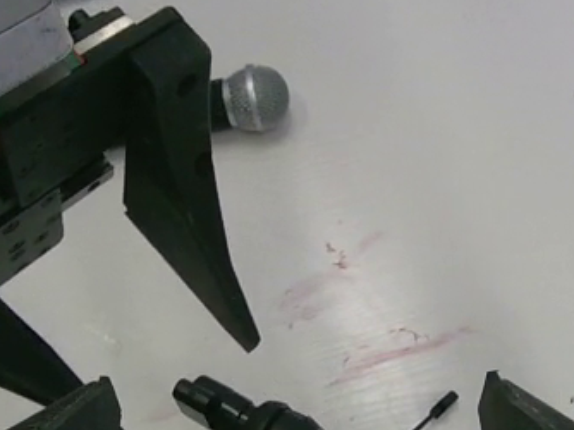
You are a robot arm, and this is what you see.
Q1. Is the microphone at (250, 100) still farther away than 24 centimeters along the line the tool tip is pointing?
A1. yep

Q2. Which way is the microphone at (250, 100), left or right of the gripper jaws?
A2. The microphone at (250, 100)? left.

